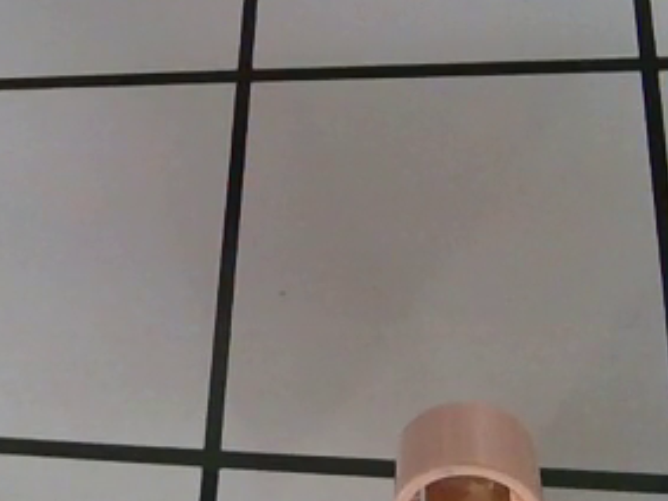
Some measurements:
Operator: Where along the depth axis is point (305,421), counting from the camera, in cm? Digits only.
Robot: 21
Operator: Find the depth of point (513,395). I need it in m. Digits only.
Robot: 0.21
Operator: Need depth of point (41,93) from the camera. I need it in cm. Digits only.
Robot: 25
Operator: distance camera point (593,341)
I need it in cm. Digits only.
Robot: 21
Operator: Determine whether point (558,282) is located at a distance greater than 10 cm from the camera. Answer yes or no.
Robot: Yes
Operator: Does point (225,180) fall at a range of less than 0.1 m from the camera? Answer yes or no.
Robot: No
